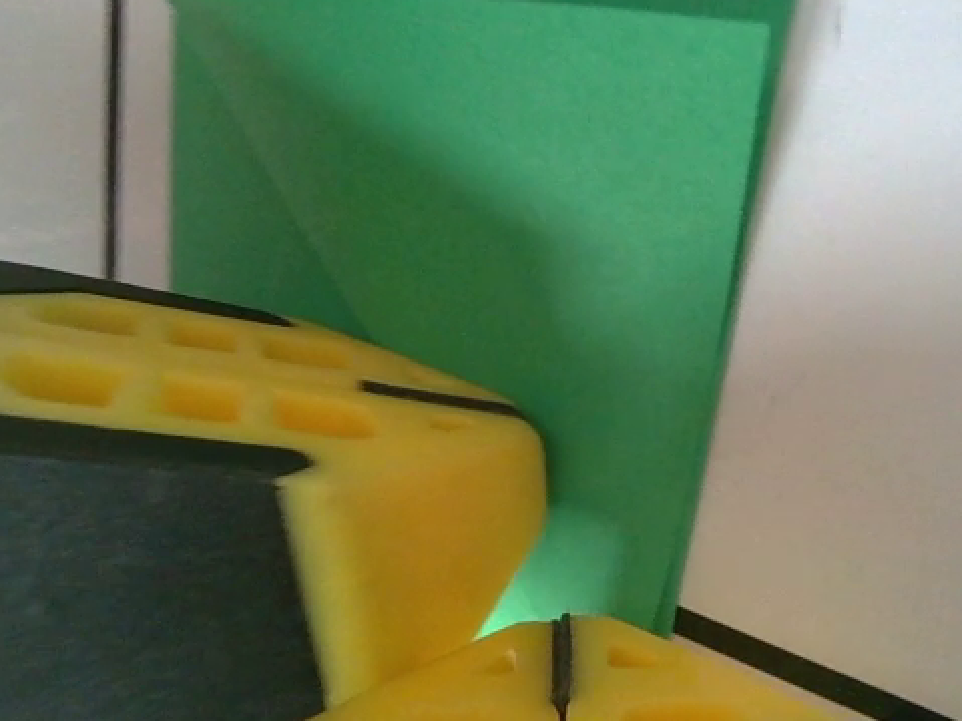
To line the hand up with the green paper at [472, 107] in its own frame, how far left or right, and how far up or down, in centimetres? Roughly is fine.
left by 1 cm; up by 6 cm

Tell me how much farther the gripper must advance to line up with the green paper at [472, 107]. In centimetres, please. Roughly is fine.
approximately 4 cm

